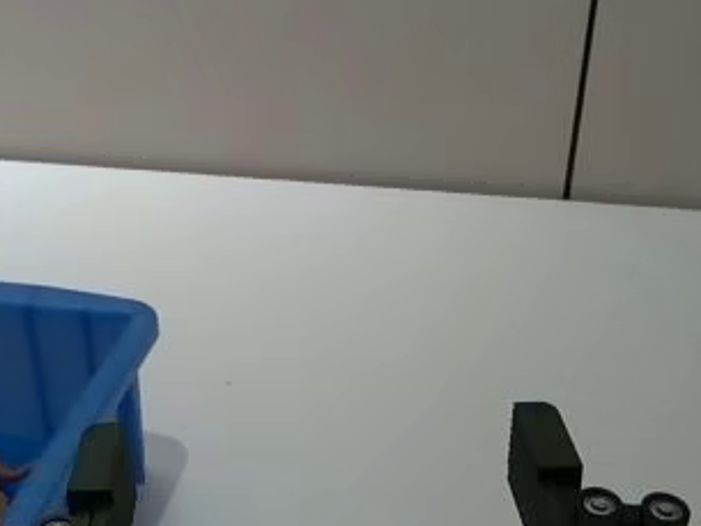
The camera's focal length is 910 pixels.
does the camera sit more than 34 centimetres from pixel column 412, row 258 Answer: yes
